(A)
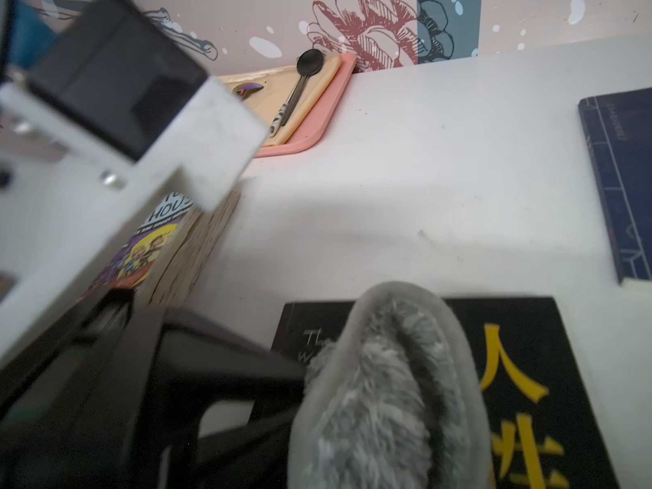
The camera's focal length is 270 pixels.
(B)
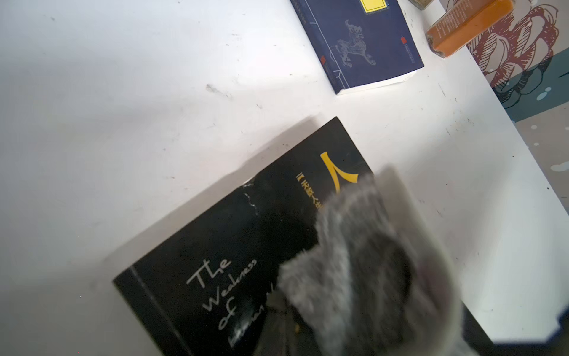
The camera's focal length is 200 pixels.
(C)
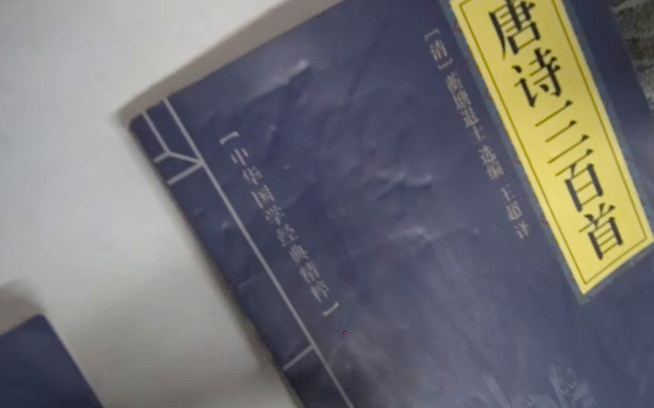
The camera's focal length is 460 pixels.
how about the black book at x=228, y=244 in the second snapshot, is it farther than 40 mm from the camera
Yes
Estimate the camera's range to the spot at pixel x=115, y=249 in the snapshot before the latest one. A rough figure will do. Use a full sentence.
The camera's distance to the spot at pixel x=115, y=249 in the snapshot before the latest one comes out to 85 mm.
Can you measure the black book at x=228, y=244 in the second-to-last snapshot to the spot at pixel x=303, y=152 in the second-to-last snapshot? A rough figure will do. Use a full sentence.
The distance from the black book at x=228, y=244 in the second-to-last snapshot to the spot at pixel x=303, y=152 in the second-to-last snapshot is 65 mm.
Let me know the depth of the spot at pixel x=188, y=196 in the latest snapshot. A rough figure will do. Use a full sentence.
The z-distance from the camera to the spot at pixel x=188, y=196 in the latest snapshot is 107 mm.
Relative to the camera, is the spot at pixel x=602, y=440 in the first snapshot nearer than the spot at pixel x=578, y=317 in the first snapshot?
Yes
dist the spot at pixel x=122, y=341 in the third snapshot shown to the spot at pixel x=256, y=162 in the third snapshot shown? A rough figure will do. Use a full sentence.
The spot at pixel x=122, y=341 in the third snapshot shown and the spot at pixel x=256, y=162 in the third snapshot shown sit about 49 mm from each other.
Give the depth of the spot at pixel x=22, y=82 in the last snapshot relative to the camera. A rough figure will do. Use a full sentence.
The photo places the spot at pixel x=22, y=82 in the last snapshot at a depth of 109 mm.
